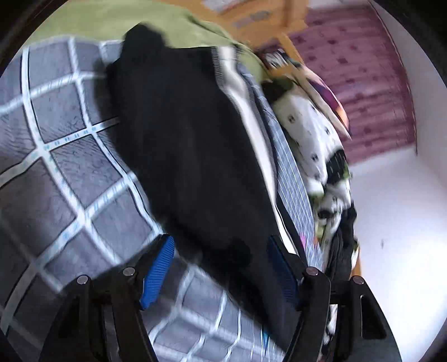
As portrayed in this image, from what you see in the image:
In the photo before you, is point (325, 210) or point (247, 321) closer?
point (247, 321)

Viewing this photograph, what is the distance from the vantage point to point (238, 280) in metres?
0.16

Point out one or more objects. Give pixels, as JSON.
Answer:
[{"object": "sheet", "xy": [56, 138]}]

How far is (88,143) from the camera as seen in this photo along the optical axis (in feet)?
0.22

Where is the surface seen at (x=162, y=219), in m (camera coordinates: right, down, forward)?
(-0.037, 0.017, 0.106)

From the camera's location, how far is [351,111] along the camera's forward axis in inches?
64.04

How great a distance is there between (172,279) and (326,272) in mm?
1114

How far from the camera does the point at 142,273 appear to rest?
0.07m

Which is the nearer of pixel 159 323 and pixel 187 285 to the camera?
pixel 159 323

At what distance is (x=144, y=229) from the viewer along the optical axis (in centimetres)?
9.1

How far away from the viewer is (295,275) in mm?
69

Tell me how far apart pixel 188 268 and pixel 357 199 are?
252.9cm

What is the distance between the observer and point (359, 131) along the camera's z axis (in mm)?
1752

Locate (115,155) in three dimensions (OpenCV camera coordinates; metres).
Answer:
(-0.059, -0.021, 0.082)

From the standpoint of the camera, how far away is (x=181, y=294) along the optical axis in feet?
0.33

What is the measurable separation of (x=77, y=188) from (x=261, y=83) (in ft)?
2.59

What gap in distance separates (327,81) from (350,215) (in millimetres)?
1712

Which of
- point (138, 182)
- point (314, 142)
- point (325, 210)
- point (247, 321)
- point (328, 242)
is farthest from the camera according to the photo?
point (328, 242)
